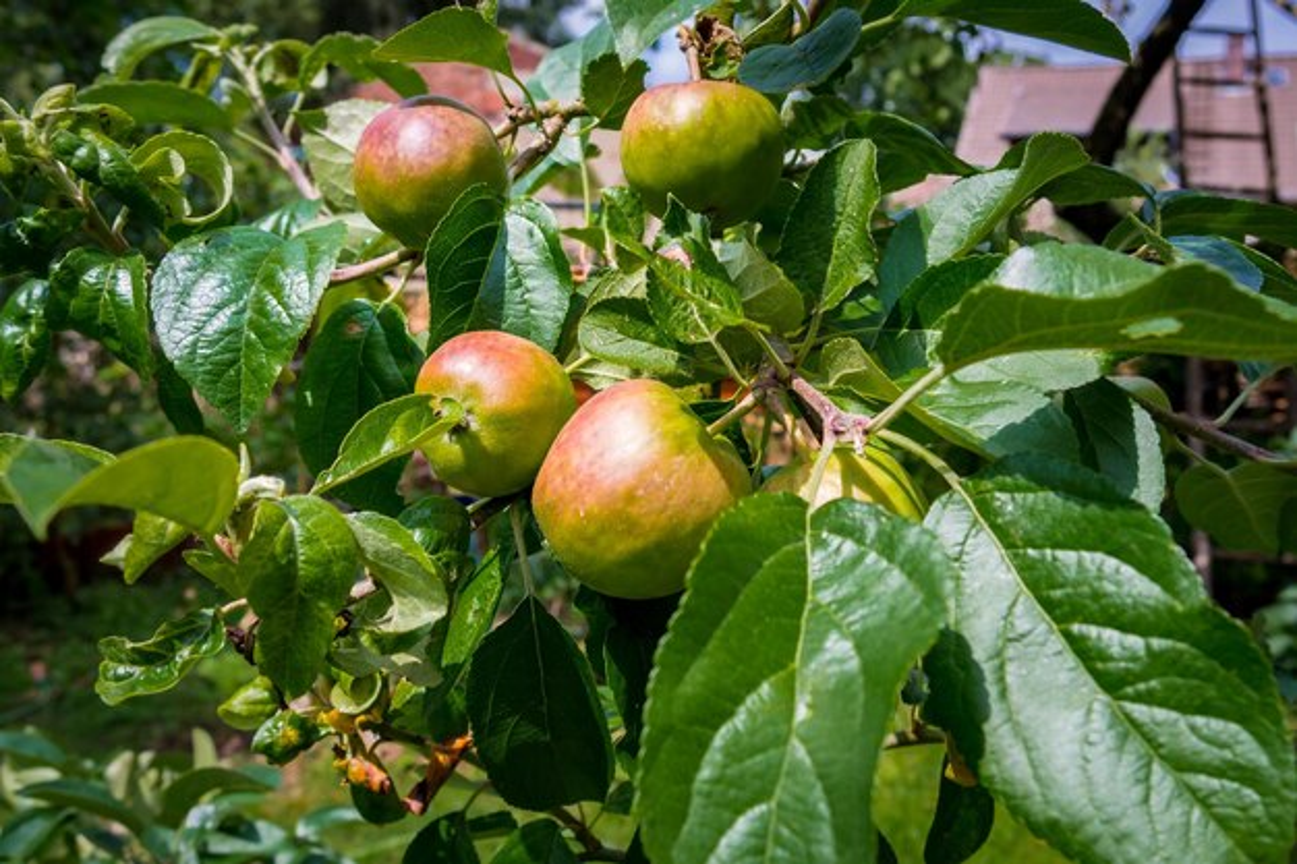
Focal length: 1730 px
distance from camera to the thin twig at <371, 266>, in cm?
68.7 cm
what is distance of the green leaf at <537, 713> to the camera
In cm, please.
59.7 cm
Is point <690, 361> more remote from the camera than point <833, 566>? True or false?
true
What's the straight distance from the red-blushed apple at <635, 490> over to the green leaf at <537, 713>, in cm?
11.4 cm
